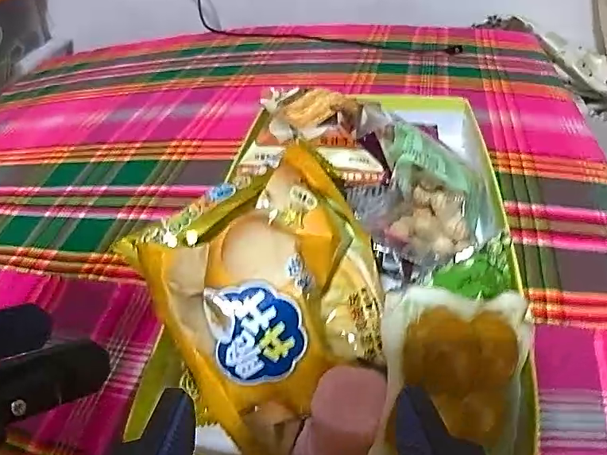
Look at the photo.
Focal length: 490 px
If the green packet stays put, which way does the blue logo go to reach it, right or left? -> right
If the robot picked up the green packet and carried it over to the orange cracker pack, would it move up or down in the image? -> up
Which direction, right or left, gets the yellow-green tray at [527, 432] over to the blue logo? -> left
The pink roll is fixed. To meet it, should the orange cracker pack go farther from the camera or closer to the camera? Reply with one of those two words. -> closer
